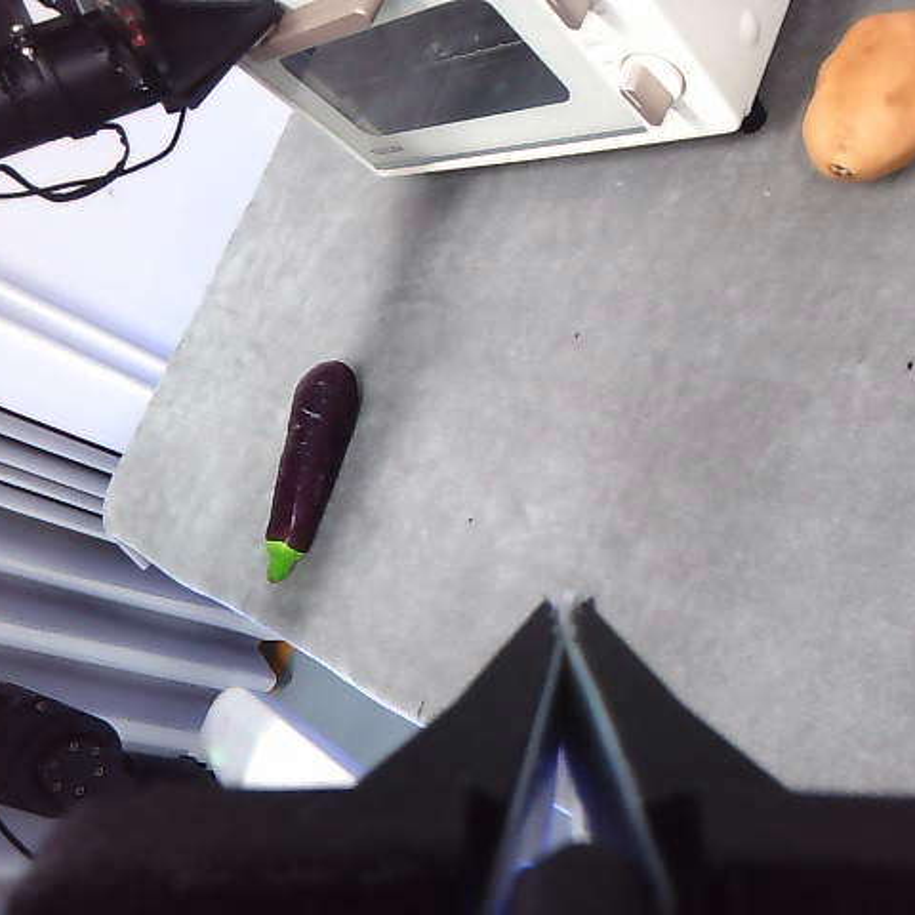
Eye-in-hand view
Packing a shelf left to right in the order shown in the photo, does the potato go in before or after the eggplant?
after
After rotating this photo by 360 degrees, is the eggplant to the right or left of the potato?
left
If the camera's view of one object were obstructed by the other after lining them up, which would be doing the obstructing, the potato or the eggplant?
the potato
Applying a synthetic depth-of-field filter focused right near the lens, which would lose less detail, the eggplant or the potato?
the potato
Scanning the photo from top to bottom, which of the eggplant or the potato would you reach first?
the potato
